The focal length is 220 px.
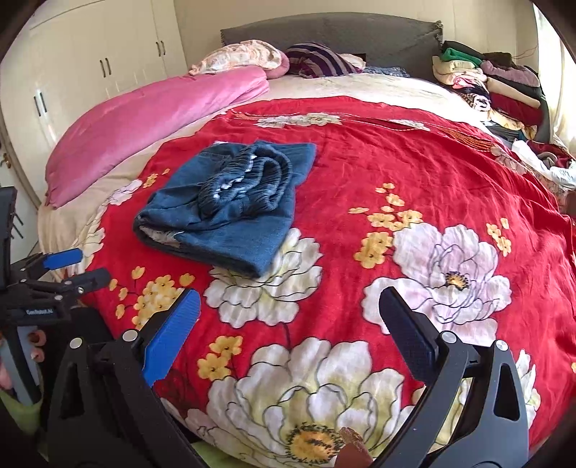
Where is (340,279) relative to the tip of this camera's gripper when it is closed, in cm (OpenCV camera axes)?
(4.5, 0.6, 5.5)

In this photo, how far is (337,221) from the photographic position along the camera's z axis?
0.23 metres

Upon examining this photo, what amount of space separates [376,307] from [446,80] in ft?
5.97

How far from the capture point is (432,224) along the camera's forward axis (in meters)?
0.21

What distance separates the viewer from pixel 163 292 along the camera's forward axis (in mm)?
201

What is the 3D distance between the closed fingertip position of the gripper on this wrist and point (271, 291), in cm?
6.2

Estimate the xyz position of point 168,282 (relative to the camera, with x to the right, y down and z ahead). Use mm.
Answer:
(-127, 56, 208)

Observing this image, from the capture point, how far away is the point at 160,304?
0.19m

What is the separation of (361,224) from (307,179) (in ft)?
0.36

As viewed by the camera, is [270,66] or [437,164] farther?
[270,66]

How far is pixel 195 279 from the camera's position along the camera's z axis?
0.21m

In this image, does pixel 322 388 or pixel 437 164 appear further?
pixel 437 164

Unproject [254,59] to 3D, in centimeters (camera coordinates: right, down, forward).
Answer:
(-19.2, -99.1, 100.3)

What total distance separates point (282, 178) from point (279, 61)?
1.34m

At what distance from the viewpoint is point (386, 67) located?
138.2cm

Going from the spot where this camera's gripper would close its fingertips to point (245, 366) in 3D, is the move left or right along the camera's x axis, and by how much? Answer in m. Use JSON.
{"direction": "left", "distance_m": 0.033}

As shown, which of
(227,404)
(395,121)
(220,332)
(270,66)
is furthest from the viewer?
(270,66)

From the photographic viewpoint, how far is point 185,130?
637 millimetres

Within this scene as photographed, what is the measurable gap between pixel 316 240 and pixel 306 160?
0.14m

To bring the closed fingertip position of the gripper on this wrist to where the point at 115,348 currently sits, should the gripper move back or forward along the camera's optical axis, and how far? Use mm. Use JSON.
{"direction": "back", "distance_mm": 76}

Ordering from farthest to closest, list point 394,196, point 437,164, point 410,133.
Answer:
point 410,133 > point 437,164 > point 394,196

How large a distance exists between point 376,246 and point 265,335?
0.13m

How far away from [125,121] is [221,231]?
67.0 cm

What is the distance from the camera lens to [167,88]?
0.66 metres

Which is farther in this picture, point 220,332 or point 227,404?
point 220,332

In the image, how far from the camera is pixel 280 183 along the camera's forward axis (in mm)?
254

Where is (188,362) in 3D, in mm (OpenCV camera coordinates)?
(-84, 113, 150)
